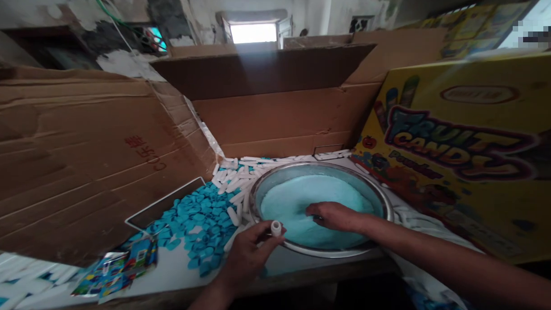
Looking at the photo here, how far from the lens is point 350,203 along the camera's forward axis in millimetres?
420

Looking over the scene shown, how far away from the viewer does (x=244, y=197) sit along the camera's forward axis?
0.480 meters

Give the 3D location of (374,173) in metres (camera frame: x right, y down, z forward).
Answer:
(0.405, 0.101, 0.587)

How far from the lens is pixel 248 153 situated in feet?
2.224

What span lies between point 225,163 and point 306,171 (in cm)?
35.9

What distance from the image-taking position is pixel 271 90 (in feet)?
5.504

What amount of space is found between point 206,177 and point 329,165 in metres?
0.483

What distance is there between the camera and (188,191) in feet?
1.668

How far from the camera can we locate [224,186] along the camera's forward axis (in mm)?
534

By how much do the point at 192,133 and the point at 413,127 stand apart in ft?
2.338

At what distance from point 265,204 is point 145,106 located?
48.2 centimetres

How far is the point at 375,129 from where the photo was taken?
1.749 ft

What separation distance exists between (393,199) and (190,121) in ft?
2.725

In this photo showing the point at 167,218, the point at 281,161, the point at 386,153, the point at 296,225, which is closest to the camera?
the point at 296,225

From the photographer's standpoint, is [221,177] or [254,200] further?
[221,177]

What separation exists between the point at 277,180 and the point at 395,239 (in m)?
0.365

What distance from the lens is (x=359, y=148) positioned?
2.090 ft

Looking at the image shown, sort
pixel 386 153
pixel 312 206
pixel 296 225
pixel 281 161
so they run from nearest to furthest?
pixel 312 206 < pixel 296 225 < pixel 386 153 < pixel 281 161

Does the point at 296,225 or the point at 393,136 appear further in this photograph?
the point at 393,136

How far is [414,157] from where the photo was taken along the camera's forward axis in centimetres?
42.0

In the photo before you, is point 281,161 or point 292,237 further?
point 281,161

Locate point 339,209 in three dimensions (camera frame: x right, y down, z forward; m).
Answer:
(0.136, 0.154, 0.301)

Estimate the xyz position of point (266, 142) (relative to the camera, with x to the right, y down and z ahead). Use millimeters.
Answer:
(-43, -73, 657)
